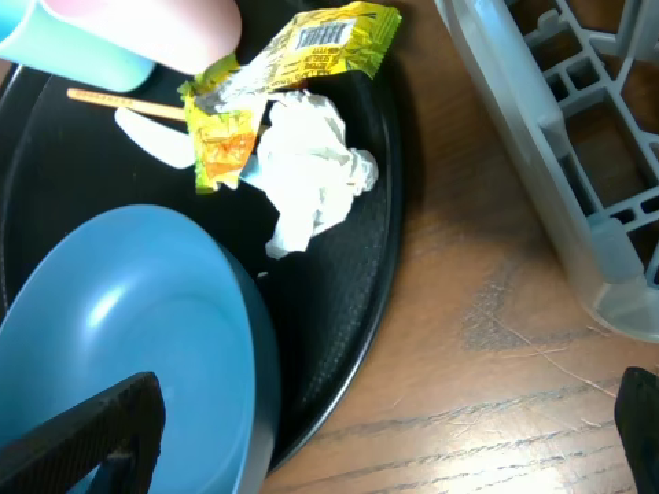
**Suppose the picture is shown in a mirror. Does the shallow black tray near x=62, y=169 then appear on the left? Return JSON.**
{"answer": "no"}

**After mirroring the image left-to-right, on which side of the gripper, left or right, would the thin wooden stick near x=99, y=98 sit? Return JSON.**
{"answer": "right"}

**To centre the shallow black tray near x=62, y=169 in the photo, should the shallow black tray near x=62, y=169 be slid left or right, as seen from the camera? Return JSON.**
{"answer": "right"}

